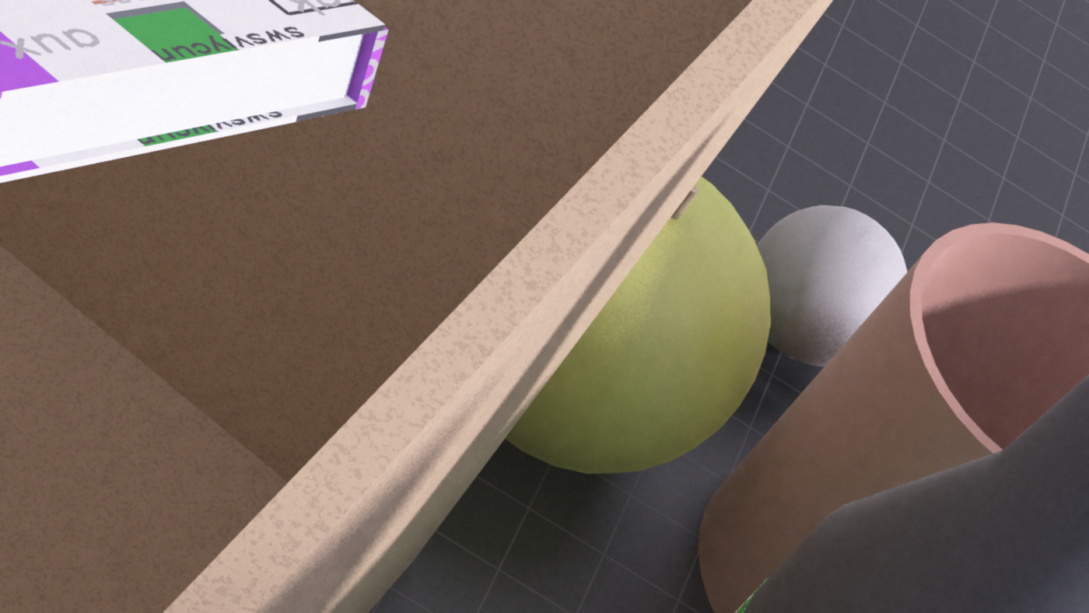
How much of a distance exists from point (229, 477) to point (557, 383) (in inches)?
3.06

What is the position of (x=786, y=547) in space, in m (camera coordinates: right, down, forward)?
(0.057, 0.056, 0.610)

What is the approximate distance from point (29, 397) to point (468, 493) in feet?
0.356

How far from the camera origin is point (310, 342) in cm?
57.1

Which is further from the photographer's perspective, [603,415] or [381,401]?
[603,415]

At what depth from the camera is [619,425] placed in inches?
23.58

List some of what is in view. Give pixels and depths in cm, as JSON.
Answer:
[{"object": "ball", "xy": [825, 278], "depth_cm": 67.1}]

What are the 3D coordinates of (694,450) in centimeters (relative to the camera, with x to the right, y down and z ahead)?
(3.8, 3.7, 66.5)

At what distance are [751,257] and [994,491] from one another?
0.187 m

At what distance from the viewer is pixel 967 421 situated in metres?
0.561

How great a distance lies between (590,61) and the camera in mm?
492

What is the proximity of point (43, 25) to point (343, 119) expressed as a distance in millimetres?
193

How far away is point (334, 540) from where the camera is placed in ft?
1.112

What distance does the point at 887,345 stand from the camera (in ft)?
1.904

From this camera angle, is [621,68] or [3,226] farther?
[3,226]

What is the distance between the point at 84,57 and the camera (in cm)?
33.5

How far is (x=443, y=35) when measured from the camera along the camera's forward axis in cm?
50.6

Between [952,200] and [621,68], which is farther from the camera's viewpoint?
[952,200]
